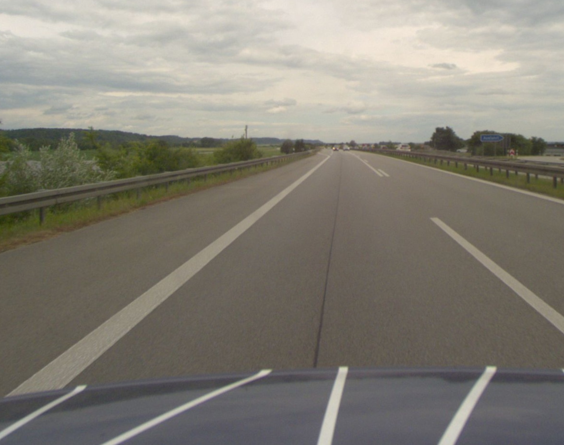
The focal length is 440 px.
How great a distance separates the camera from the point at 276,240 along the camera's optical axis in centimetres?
787

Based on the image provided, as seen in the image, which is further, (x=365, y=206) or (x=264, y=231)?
(x=365, y=206)

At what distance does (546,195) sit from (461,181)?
616 cm

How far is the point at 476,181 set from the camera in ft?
56.5

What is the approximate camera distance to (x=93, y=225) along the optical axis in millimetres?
9902

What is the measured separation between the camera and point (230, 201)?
534 inches

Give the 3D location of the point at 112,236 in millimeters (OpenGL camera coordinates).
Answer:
(-3150, -199, -9100)

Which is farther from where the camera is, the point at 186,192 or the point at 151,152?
the point at 151,152

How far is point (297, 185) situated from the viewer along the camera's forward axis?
1793 centimetres

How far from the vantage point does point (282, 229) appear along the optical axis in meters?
8.83

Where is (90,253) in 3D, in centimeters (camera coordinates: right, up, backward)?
(-297, -43, -771)

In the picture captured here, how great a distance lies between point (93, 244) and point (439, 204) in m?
8.20

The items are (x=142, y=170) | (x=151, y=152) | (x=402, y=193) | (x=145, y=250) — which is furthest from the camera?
(x=151, y=152)

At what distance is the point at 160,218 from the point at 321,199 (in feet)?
15.3

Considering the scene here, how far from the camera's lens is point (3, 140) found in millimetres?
13393

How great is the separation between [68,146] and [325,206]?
1104 centimetres

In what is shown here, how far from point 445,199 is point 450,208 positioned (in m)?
1.79

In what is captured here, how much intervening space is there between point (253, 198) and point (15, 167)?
7661mm

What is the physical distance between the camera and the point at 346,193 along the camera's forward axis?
14527mm

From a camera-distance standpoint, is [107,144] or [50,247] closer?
[50,247]

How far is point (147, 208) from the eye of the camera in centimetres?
1221

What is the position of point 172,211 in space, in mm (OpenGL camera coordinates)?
(-2727, 341, -11964)

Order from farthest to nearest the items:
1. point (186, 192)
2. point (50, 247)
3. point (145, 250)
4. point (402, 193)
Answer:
point (186, 192)
point (402, 193)
point (50, 247)
point (145, 250)
